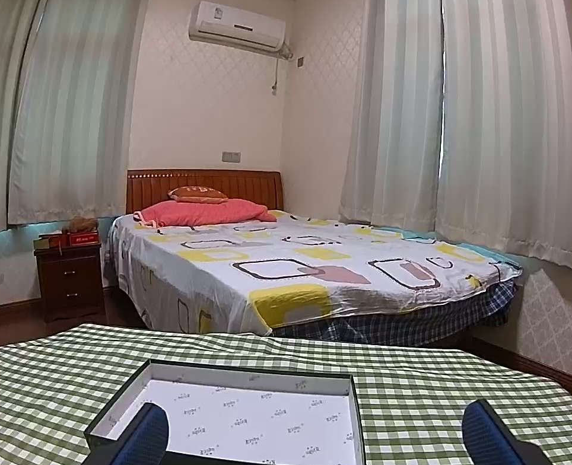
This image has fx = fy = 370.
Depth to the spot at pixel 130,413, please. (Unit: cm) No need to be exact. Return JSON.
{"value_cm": 43}
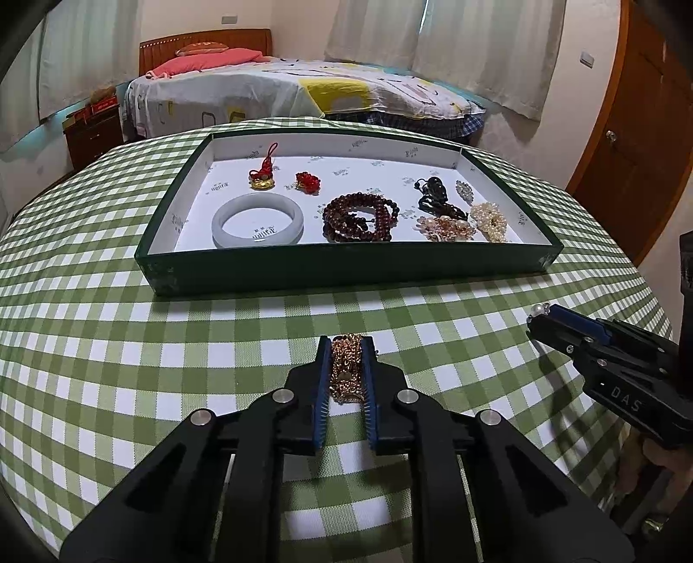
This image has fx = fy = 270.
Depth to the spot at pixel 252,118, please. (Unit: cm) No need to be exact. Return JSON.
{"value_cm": 54}
